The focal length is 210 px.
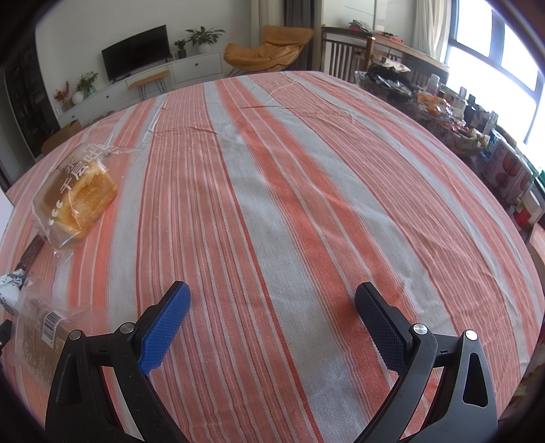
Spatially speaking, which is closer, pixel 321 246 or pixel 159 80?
pixel 321 246

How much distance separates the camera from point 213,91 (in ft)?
1.103

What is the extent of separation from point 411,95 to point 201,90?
1.835 feet

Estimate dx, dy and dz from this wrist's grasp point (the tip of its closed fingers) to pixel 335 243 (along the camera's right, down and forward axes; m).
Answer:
(0.042, -0.025, 0.003)

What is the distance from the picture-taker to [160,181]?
0.175m

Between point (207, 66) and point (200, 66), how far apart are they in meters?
0.092

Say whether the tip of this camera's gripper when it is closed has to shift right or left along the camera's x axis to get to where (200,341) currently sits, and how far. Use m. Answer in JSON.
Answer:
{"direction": "left", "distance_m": 0.038}

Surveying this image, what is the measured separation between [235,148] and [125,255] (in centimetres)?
14.3

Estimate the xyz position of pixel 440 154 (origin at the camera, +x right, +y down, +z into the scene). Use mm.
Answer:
(239, -100, 210)

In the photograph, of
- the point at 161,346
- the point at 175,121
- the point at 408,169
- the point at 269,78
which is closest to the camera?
the point at 161,346

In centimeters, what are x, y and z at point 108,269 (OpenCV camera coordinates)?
(-12.1, 3.2, 12.0)

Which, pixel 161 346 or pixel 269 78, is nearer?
pixel 161 346

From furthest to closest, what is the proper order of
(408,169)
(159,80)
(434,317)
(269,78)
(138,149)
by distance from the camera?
1. (159,80)
2. (269,78)
3. (138,149)
4. (408,169)
5. (434,317)

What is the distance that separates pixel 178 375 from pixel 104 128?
454mm

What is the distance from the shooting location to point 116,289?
11.2cm

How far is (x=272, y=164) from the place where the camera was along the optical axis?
0.181m

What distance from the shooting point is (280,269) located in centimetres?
12.2

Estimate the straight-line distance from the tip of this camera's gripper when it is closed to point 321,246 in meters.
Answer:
0.040

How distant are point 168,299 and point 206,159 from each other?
14.4cm

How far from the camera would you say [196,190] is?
0.541 feet

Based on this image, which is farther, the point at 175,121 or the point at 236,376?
the point at 175,121

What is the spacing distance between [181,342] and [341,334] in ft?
0.286

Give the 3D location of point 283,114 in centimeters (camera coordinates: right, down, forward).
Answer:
(1.8, -14.6, 24.9)

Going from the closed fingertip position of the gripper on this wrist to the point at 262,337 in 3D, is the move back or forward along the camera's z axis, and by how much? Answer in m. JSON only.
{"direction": "back", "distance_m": 0.031}

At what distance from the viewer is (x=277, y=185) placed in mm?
165

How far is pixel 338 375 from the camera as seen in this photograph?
8.4cm

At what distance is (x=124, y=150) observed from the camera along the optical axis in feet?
0.729
